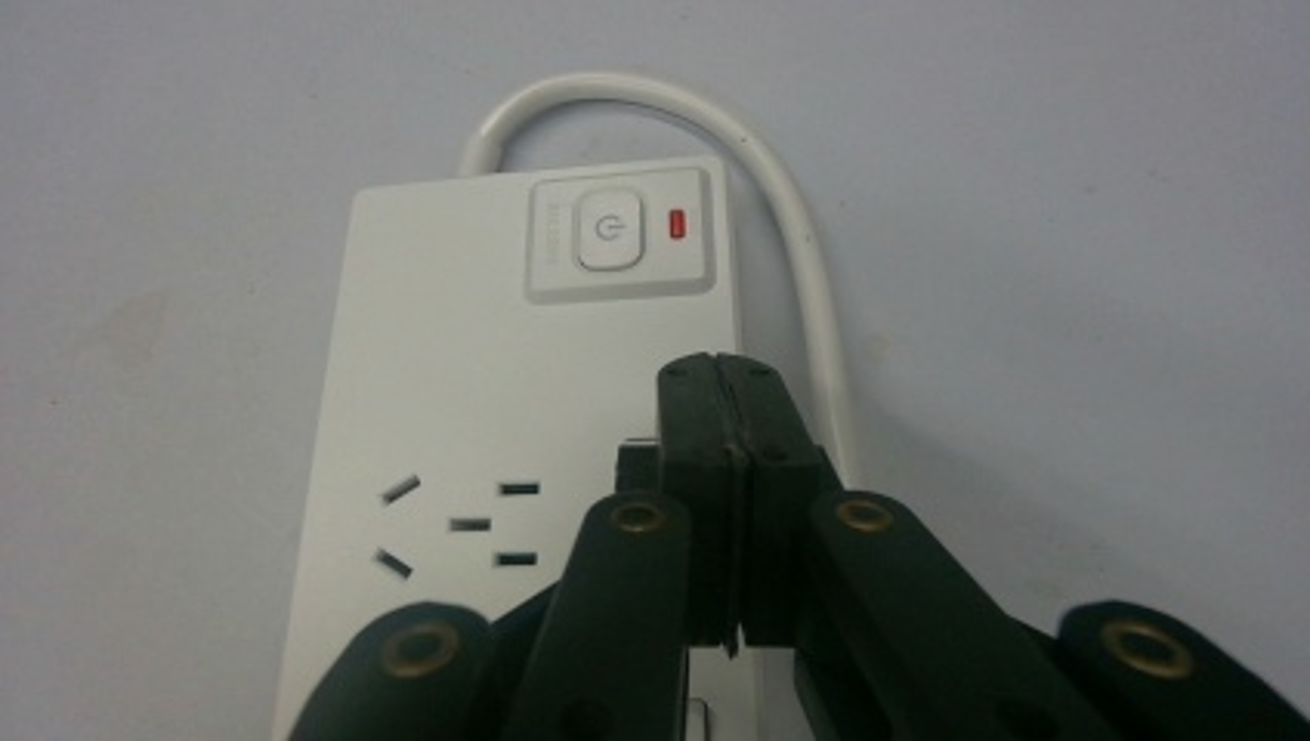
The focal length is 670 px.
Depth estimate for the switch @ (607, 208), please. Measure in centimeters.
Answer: The camera is separated from the switch @ (607, 208) by 13.9 centimeters.
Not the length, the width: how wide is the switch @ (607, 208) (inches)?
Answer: The real width of the switch @ (607, 208) is roughly 0.5 inches.
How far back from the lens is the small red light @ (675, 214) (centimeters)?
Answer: In camera coordinates, the small red light @ (675, 214) has a depth of 13.6 centimeters.
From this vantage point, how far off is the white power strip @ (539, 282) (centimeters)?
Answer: The range from the camera to the white power strip @ (539, 282) is 13.6 centimeters.
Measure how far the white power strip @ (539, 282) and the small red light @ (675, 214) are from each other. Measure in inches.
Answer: Measured in 3D, the distance from the white power strip @ (539, 282) to the small red light @ (675, 214) is 1.2 inches.
